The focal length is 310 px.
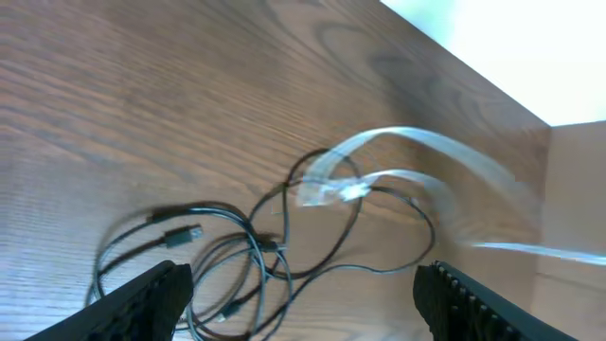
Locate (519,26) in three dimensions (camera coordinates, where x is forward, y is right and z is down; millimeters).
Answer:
(503, 354, -238)

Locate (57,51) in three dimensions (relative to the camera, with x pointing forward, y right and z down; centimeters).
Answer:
(28.1, -22.9, -11.0)

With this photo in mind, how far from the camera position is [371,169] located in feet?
1.62

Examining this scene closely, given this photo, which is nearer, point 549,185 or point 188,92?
point 188,92

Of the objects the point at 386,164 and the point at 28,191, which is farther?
the point at 386,164

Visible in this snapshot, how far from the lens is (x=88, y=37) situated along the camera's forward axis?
11.57 inches

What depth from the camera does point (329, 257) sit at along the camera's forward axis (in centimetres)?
44.9

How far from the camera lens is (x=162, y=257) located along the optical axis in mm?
330

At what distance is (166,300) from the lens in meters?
0.09

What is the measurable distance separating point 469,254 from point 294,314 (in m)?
0.42

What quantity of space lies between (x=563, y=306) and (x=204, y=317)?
34.36 inches

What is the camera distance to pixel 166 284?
0.09 m

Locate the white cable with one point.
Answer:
(401, 131)

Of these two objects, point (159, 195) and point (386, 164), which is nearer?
point (159, 195)

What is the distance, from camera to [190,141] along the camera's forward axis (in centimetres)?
34.5

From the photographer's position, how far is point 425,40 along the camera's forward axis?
56.7 centimetres

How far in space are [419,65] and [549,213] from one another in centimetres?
60.8

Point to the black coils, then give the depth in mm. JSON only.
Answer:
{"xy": [237, 252], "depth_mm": 363}

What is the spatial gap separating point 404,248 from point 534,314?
559 millimetres
